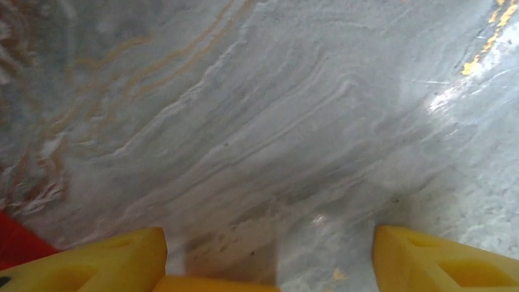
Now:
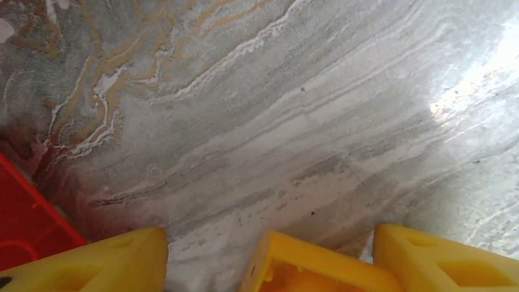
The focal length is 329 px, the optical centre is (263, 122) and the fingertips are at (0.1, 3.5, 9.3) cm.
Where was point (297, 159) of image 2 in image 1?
[230, 206]
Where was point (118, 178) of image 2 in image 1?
[71, 229]
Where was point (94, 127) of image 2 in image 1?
[44, 185]
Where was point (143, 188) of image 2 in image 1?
[95, 238]
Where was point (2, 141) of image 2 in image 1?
out of view
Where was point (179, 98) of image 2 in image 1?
[117, 156]
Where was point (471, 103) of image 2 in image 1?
[382, 149]
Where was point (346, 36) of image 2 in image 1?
[259, 96]
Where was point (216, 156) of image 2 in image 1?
[157, 206]
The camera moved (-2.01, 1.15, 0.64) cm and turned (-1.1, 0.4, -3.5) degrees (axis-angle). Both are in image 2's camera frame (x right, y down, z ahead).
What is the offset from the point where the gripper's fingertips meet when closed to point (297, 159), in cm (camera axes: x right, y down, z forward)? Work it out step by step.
Same point in image 1: (230, 206)
Lens distortion: small
Without the rotation = (230, 206) rotated by (1.1, -0.4, 3.5) degrees = (223, 197)
Shift in x = 223 - 297 = -74 px
Pixels from centre = 223 - 263 = -40 px
Depth = (focal length * move right - pixels from centre * move ahead) / shift = (329 * (-2.01) - (-40) * 0.64) / (-74) = (-661.29 - (-25.6)) / (-74) = -635.69 / (-74) = 8.6 cm
Right of the camera = (x - centre x) * depth / focal length = (297 - 263) * 8.6 / 329 = 0.9 cm
Down from the camera = (y - centre y) * depth / focal length = (159 - 122) * 8.6 / 329 = 1.0 cm
From the fingertips = (right, down, depth) - fingertips = (0.9, 1.0, 8.6) - (0.1, 3.5, 9.3) = (0.8, -2.5, -0.7) cm
Would closing now pinch that exact spot? no
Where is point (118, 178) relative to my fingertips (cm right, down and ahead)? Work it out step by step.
Same point in image 1: (71, 229)
Lens distortion: small
Without the rotation = (71, 229) rotated by (1.1, -0.4, 3.5) degrees = (63, 211)
Shift in x = 63 - 118 = -55 px
Pixels from centre = 63 - 263 = -200 px
Depth = (focal length * move right - pixels from centre * move ahead) / shift = (329 * (-2.01) - (-200) * 0.64) / (-55) = (-661.29 - (-128)) / (-55) = -533.29 / (-55) = 9.7 cm
Right of the camera = (x - centre x) * depth / focal length = (118 - 263) * 9.7 / 329 = -4.3 cm
Down from the camera = (y - centre y) * depth / focal length = (178 - 122) * 9.7 / 329 = 1.7 cm
From the fingertips = (right, down, depth) - fingertips = (-4.3, 1.7, 9.7) - (0.1, 3.5, 9.3) = (-4.4, -1.8, 0.4) cm
Would closing now pinch that exact spot? maybe
